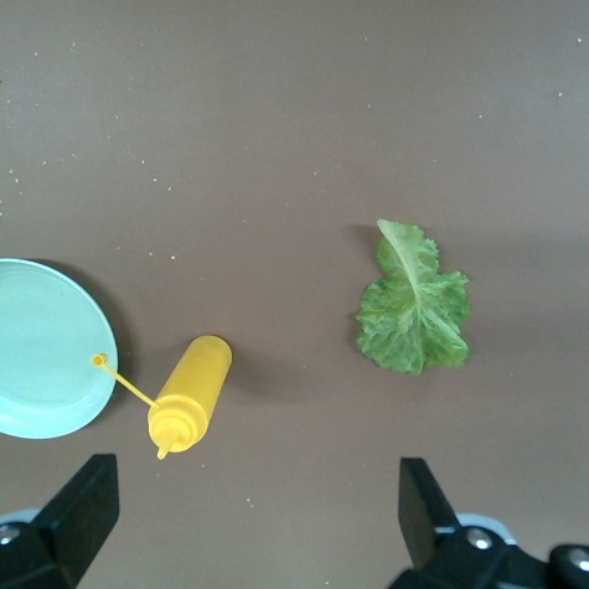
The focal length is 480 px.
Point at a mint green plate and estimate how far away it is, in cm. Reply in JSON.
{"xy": [14, 334], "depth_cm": 50.8}
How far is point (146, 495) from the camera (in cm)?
56.2
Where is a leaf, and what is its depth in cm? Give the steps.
Location: (413, 309)
Endpoints: (405, 372), (429, 240)
Size in the image = √((429 − 405)² + (372 − 240)²) = 134 px
Actual size ≈ 13.9 cm
Depth = focal length × actual size / size in the image = 480 × 13.9 / 134 = 49.8 cm
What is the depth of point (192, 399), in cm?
37.6
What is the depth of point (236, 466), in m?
0.548
